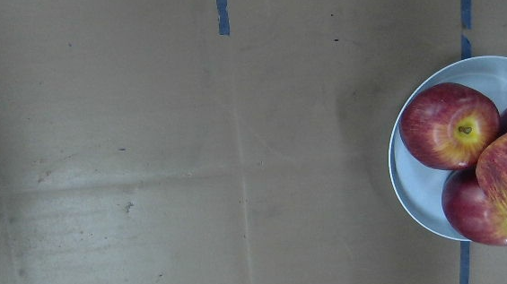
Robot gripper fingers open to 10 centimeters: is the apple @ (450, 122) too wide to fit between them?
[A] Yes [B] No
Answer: B
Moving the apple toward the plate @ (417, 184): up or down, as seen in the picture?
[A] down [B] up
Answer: A
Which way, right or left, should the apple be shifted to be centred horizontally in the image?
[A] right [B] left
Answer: B
